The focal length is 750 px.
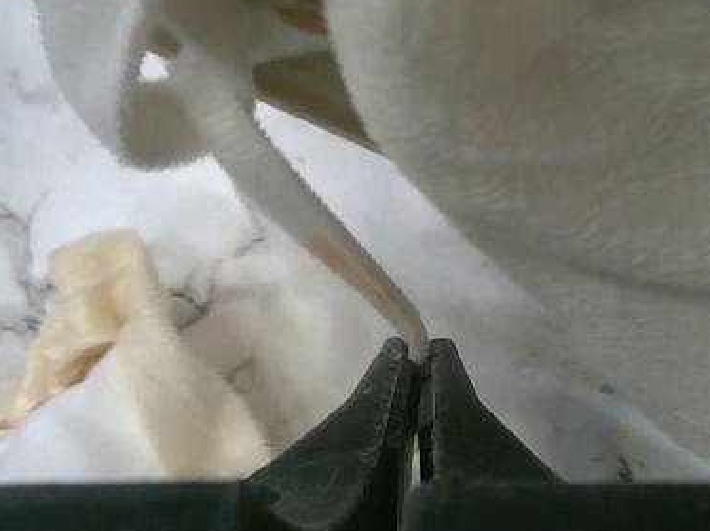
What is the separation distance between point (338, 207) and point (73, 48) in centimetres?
13.8

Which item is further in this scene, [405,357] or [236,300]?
[236,300]

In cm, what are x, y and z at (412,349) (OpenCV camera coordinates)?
(1.1, 1.5, 13.6)

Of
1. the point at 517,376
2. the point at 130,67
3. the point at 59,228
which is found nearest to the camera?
the point at 130,67

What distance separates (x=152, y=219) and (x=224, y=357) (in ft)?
0.181

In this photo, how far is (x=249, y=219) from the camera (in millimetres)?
225

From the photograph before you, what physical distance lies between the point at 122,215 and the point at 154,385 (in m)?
0.086

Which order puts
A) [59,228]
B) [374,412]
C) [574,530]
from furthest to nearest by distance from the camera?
[59,228]
[374,412]
[574,530]

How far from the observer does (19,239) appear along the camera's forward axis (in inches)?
11.27

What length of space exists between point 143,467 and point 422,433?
0.367 ft

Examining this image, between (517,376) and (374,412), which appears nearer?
(374,412)

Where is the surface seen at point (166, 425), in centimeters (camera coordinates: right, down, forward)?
(-4.6, 4.0, 19.3)

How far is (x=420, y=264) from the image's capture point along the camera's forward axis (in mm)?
191

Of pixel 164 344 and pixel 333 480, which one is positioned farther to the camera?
pixel 164 344

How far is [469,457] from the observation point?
86 mm

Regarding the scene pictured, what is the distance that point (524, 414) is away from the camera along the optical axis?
0.171m

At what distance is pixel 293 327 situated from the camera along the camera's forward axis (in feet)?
0.695

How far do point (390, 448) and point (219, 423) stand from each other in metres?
0.113

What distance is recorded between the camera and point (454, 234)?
0.186 metres

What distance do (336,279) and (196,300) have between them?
5.2 centimetres

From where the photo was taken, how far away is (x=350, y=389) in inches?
7.83

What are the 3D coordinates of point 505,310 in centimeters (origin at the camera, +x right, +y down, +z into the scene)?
(3.6, 1.1, 17.6)

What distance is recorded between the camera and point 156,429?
7.60 inches
